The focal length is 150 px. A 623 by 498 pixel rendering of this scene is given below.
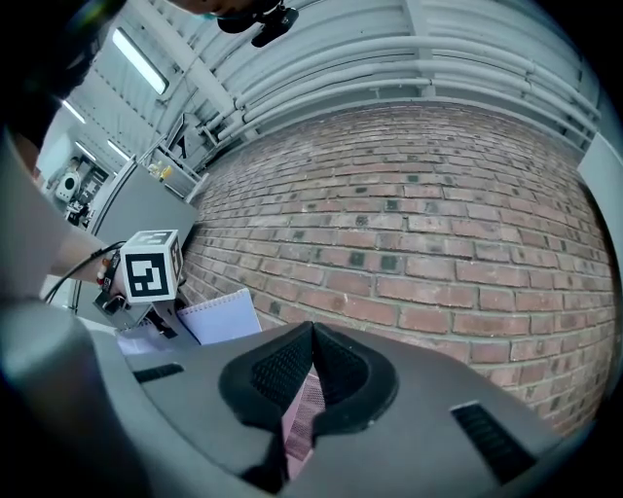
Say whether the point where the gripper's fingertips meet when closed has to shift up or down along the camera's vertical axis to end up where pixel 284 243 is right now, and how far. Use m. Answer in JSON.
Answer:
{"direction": "up", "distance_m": 0.071}

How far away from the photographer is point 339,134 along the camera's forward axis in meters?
0.68

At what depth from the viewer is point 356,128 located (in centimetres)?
65.1

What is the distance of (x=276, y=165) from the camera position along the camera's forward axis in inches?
30.30

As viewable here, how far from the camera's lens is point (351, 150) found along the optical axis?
0.57 m

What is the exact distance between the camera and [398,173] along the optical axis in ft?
1.39

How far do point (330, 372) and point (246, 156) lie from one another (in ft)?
5.01

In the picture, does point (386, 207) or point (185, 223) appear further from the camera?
point (185, 223)

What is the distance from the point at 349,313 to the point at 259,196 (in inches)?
25.76

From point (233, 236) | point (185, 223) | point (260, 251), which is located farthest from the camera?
point (185, 223)

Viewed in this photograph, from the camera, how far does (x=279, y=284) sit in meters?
0.42

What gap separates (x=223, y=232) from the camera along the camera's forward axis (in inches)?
27.21

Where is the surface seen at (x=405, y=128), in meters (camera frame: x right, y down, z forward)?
(0.445, -0.578, 0.515)

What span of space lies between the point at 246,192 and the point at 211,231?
309mm

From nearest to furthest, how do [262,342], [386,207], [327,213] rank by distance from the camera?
[262,342]
[386,207]
[327,213]

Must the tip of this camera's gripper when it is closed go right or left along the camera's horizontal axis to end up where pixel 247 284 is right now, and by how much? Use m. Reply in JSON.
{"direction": "left", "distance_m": 0.216}

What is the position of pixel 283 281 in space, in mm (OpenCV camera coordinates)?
(-85, 96, 422)

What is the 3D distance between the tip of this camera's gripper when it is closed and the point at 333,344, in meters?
0.03

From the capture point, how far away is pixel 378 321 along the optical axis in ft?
0.94

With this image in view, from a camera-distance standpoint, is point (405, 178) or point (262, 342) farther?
point (405, 178)

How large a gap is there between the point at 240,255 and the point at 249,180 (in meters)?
0.55

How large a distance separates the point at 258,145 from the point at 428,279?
155.3cm

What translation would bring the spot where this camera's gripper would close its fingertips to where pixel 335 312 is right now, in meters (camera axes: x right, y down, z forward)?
(0.061, 0.098, 0.224)

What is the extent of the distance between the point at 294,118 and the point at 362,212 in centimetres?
147.6

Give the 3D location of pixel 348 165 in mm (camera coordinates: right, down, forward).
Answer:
(141, -334, 533)

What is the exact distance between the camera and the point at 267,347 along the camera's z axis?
0.07m

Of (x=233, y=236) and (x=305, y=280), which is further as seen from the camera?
(x=233, y=236)
